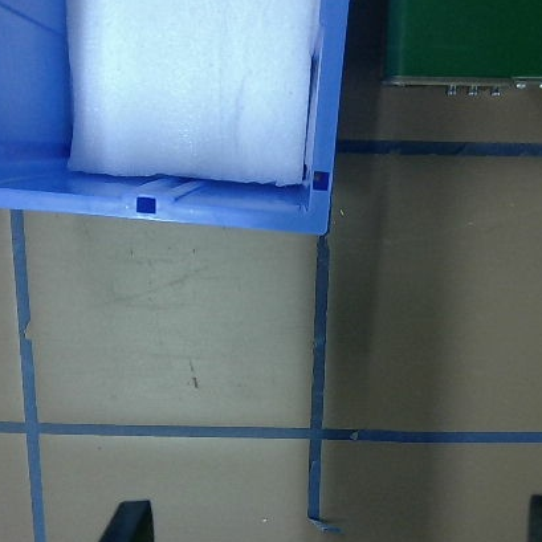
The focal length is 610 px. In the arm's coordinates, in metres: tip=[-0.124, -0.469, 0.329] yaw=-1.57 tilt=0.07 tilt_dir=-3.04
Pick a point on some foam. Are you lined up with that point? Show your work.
Foam: at (192, 62)
Going straight down, the gripper lands at: (303, 287)
Offset right in the picture ≈ -0.074 m
Offset up in the picture ≈ 0.165 m
Picture right, in the arm's axes = (cos(yaw), sin(yaw)) = (cos(-1.57), sin(-1.57)) = (0.001, -1.000)
Picture up, in the arm's axes = (-sin(yaw), cos(yaw)) = (1.000, 0.001)
Move = offset right * picture right + offset up * picture up = -0.074 * (0.001, -1.000) + 0.165 * (1.000, 0.001) = (0.165, 0.074) m
New position = tip + move = (-0.124, -0.469) + (0.165, 0.074) = (0.041, -0.395) m
Distance to move = sqrt(0.165^2 + 0.074^2) = 0.181 m
Lined up (within 0.02 m)? 0.181 >= 0.02, so no
